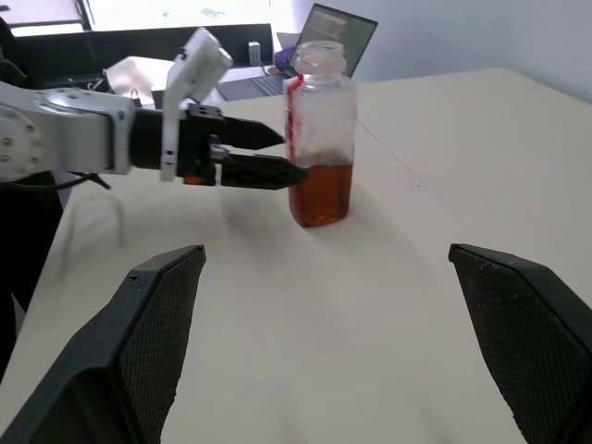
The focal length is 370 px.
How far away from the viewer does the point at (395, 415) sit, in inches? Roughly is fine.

9 in.

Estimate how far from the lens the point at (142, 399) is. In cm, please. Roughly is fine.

6 cm.

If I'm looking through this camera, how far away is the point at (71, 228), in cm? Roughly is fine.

38 cm.

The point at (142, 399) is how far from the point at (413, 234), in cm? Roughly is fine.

33 cm.

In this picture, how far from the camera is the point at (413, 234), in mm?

362 mm.

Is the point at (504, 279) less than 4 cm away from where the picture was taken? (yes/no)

No.

